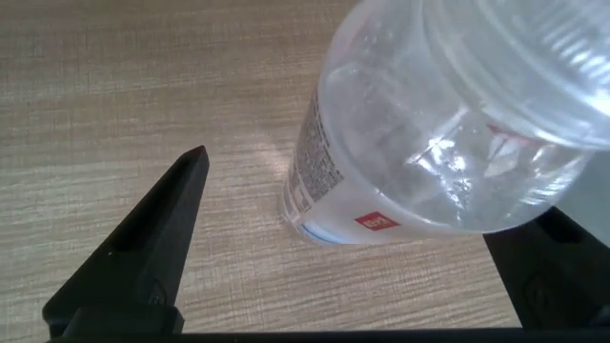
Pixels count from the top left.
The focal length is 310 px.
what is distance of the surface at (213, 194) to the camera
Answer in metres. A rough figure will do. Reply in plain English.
From the viewpoint of this photo, the surface at (213, 194) is 0.20 m away.
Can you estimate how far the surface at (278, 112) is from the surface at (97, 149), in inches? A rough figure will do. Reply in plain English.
In the real scene, the surface at (97, 149) and the surface at (278, 112) are separated by 5 in, point to point.
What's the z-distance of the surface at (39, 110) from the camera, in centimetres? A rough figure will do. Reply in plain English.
Looking through the camera, the surface at (39, 110) is about 20 cm away.
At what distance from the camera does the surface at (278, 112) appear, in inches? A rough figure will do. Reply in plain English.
In this image, the depth of the surface at (278, 112) is roughly 9 in.
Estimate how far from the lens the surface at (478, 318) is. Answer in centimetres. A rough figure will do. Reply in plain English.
The estimated depth of the surface at (478, 318) from the camera is 20 cm.
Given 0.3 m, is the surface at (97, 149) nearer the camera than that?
yes
